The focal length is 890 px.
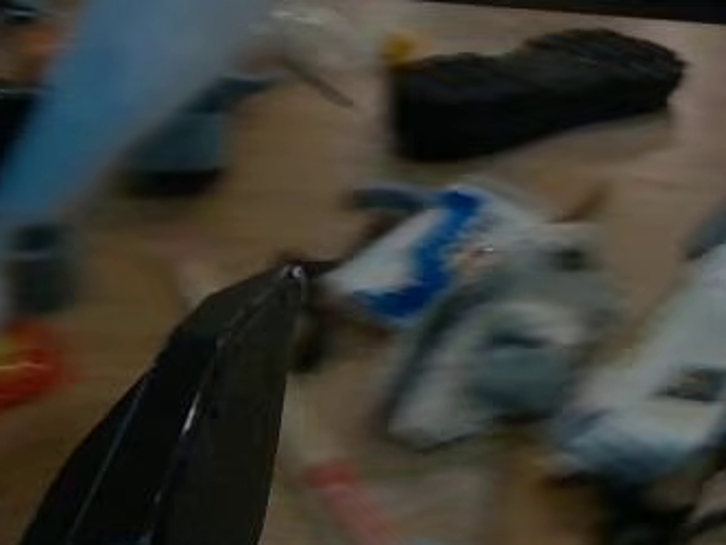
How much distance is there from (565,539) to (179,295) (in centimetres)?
18.3

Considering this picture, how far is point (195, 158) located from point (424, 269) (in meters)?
0.145

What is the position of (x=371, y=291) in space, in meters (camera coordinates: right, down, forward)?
(0.004, 0.007, 0.341)

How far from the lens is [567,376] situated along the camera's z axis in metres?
0.286

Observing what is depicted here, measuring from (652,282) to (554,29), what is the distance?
0.310m

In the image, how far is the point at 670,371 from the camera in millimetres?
278

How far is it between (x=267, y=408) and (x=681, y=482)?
0.192 meters

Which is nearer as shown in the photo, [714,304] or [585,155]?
[714,304]

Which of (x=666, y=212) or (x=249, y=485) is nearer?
(x=249, y=485)

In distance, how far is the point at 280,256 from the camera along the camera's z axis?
38.1 centimetres

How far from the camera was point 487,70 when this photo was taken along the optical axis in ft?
1.540

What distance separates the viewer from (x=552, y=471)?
270 millimetres

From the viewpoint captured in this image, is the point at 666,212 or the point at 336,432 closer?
the point at 336,432

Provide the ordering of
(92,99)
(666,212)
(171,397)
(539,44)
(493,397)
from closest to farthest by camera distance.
1. (171,397)
2. (92,99)
3. (493,397)
4. (666,212)
5. (539,44)

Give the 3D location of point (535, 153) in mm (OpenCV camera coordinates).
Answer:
(92, -63, 460)

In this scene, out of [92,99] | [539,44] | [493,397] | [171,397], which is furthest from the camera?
[539,44]

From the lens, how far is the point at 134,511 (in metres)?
0.072

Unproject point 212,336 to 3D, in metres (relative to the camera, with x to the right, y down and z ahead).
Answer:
(-0.014, 0.006, 0.088)

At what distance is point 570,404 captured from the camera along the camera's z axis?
281 mm

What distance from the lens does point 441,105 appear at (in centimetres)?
44.7

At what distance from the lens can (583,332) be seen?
0.964ft

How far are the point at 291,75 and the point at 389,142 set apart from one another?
0.374ft
